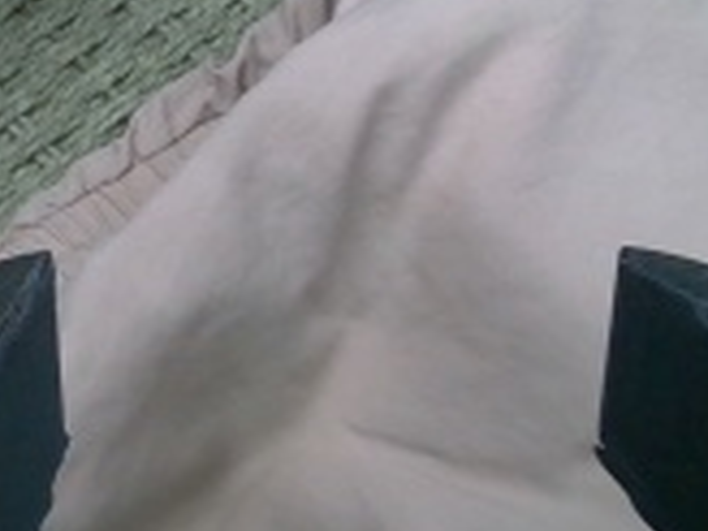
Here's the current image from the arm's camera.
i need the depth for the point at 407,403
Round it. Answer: Its depth is about 16 cm.
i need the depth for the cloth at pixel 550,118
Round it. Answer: Its depth is about 17 cm.
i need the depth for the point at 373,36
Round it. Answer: Its depth is about 16 cm.
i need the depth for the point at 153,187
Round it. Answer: Its depth is about 23 cm.
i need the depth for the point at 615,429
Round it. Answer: Its depth is about 10 cm.
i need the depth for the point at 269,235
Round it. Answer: Its depth is about 15 cm.
